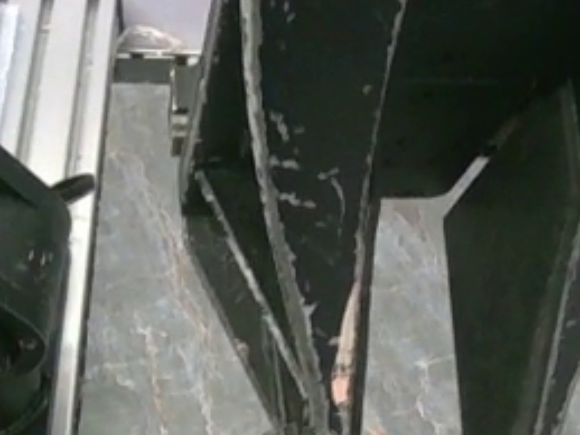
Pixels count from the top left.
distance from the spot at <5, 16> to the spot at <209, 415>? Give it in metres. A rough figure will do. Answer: 0.32
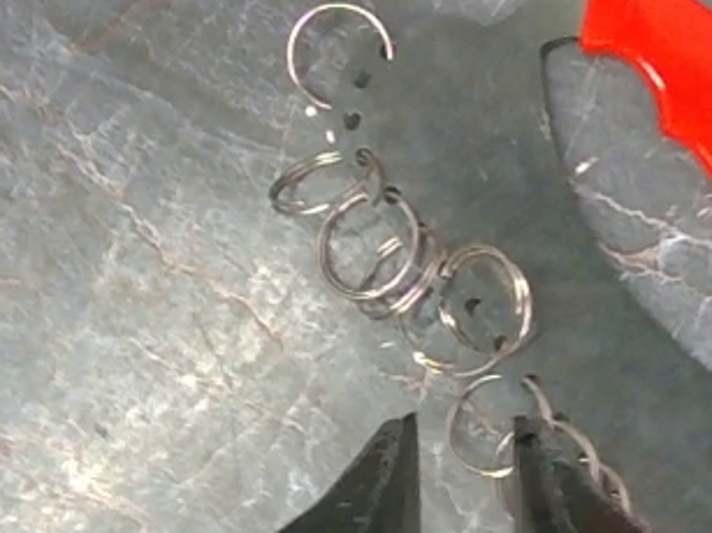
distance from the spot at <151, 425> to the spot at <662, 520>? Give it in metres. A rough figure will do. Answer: 0.11
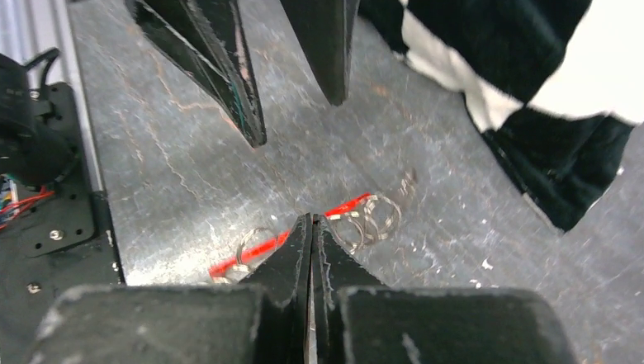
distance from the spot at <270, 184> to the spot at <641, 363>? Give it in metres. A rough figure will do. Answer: 0.40
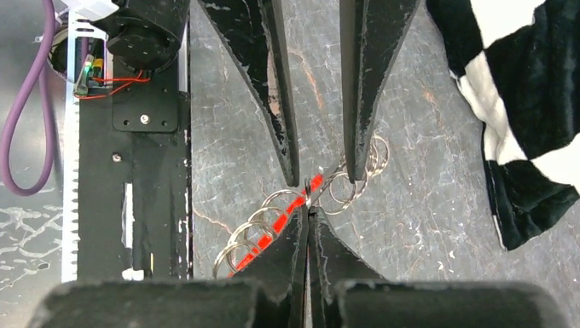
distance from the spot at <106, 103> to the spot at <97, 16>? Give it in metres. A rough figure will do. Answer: 0.13
